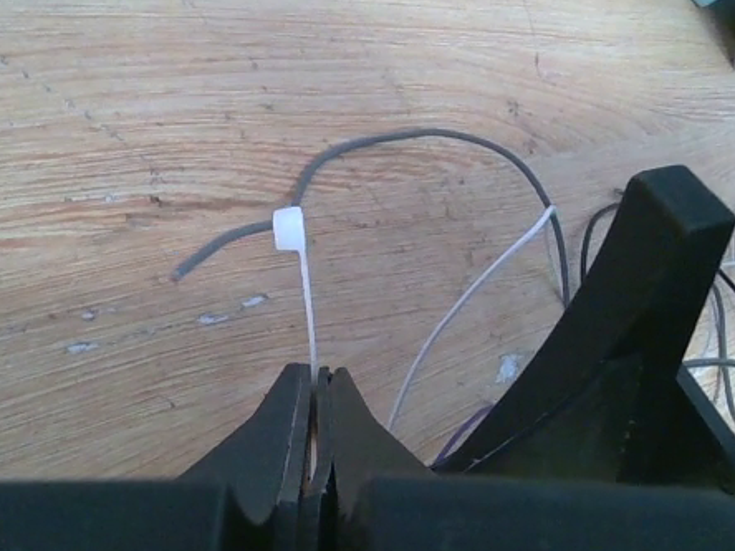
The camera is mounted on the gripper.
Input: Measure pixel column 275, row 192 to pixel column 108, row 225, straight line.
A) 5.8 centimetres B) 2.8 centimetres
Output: A
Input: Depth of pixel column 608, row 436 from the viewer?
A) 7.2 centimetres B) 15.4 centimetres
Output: B
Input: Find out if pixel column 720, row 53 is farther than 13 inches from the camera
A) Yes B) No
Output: A
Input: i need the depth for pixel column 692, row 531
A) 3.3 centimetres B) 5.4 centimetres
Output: A
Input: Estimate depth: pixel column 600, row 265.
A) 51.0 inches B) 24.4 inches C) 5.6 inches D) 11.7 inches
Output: C
